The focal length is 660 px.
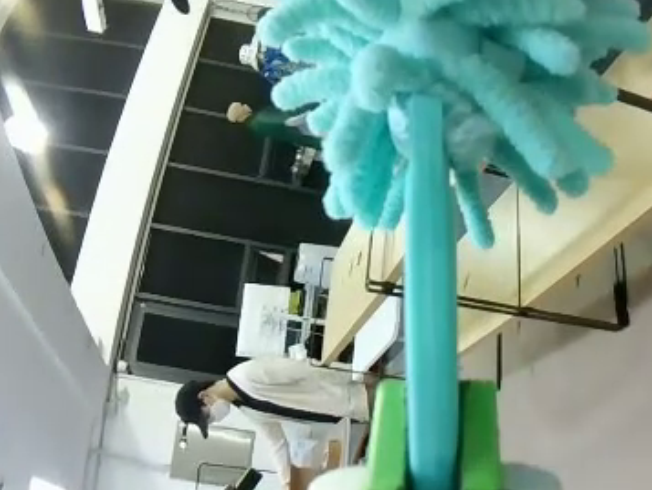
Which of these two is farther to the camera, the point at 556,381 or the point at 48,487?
the point at 48,487

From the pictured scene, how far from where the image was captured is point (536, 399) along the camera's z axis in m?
1.025

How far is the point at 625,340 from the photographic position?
0.803 meters

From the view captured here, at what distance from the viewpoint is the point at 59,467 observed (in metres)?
4.766

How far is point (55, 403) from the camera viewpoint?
4587 millimetres

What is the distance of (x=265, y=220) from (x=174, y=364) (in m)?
1.960

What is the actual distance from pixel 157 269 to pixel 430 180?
738.0 cm

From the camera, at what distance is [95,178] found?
7116 millimetres

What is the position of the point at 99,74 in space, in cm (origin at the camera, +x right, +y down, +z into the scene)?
(-278.7, -203.6, 756.7)

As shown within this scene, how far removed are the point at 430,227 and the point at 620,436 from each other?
2.551 feet

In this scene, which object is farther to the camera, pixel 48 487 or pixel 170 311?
pixel 170 311

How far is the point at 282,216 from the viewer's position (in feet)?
25.183

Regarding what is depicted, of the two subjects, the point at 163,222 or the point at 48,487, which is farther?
the point at 163,222

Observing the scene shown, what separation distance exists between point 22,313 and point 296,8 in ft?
13.258

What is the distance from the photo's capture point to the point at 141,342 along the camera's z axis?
22.593 ft

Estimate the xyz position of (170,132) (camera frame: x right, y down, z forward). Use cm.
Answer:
(-188.7, -133.4, 776.7)

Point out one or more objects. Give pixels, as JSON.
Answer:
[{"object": "shelves", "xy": [612, 189]}]

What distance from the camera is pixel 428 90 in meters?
0.129
